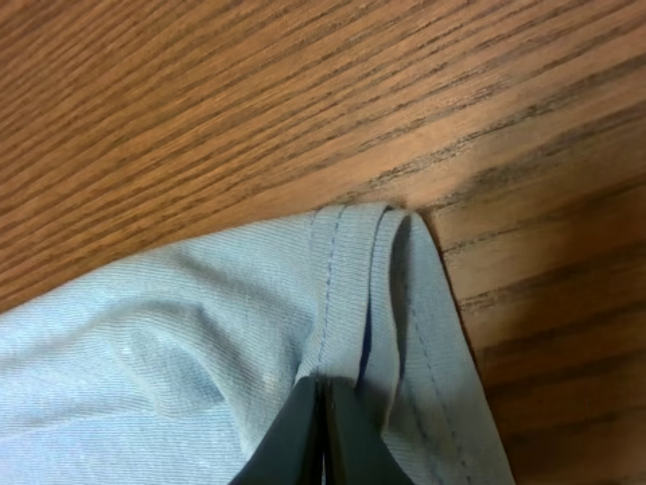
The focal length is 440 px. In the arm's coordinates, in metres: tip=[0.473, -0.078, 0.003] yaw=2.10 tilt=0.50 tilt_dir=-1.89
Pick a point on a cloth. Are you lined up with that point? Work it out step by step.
Cloth: pixel (117, 384)
Spot straight below the gripper: (336, 383)
Offset right in the image ≈ -0.063 m
Offset up in the image ≈ -0.007 m
Image right, in the arm's axes = (cos(yaw), sin(yaw)) = (cos(2.10), sin(2.10)) = (-0.505, 0.863)
Image up, in the arm's axes = (-sin(yaw), cos(yaw)) = (-0.863, -0.505)
Move = offset right × image right + offset up × image up = -0.063 × (-0.505, 0.863) + (-0.007) × (-0.863, -0.505) = (0.038, -0.051) m
New position = tip + move = (0.473, -0.078) + (0.038, -0.051) = (0.511, -0.129) m
Distance to move = √(0.038² + (-0.051)²) = 0.064 m
Lined up (within 0.02 m)? 0.064 ≥ 0.02, so no
